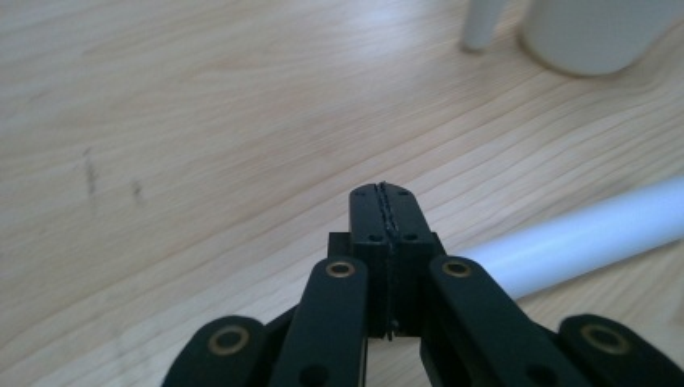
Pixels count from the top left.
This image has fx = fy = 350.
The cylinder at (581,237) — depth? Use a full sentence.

The distance from the camera to the cylinder at (581,237) is 5.6 inches.

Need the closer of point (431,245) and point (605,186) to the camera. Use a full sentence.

Between point (605,186) and point (431,245), the nearer to the camera turns out to be point (431,245).

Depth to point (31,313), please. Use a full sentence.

In this image, the depth of point (31,313) is roughly 5.8 inches.

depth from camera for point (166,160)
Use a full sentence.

From the look of it, point (166,160) is 7.2 inches from the camera.

